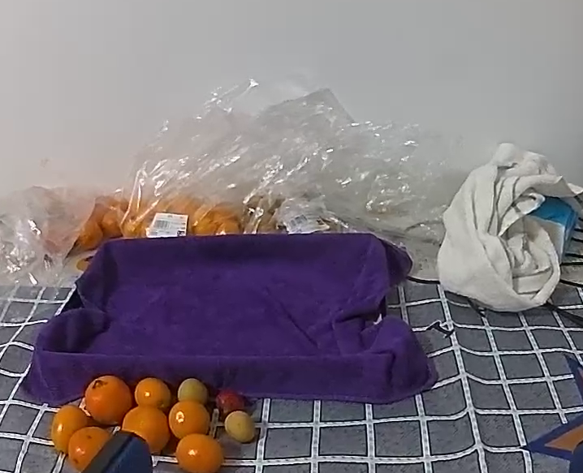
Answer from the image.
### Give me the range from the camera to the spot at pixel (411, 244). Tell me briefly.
61.2cm, roughly.

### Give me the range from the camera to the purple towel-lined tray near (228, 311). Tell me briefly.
51.3cm, roughly.

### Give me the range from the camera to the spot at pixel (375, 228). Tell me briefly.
61.7cm, roughly.

